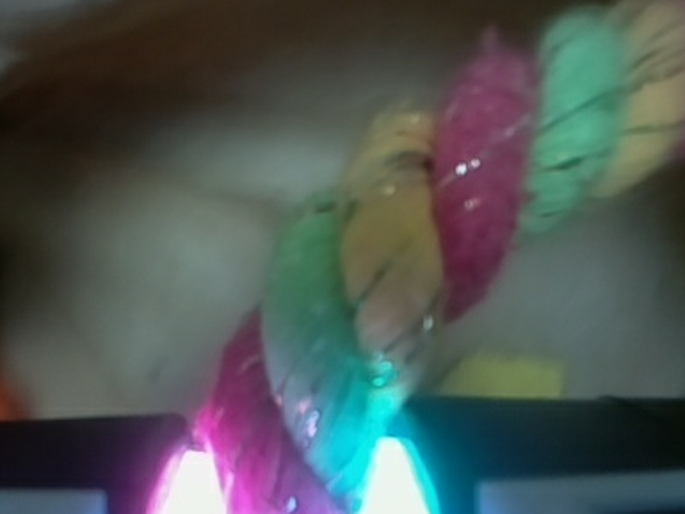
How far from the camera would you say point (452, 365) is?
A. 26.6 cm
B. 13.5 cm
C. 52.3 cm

B

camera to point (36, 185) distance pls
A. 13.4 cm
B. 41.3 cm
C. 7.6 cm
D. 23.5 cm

A

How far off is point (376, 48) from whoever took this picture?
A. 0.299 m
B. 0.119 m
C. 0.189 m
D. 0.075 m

B

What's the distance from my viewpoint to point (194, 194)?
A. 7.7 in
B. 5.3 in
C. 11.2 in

B

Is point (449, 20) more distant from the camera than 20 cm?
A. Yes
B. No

B

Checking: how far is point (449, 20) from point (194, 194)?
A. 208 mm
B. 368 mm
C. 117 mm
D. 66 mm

D

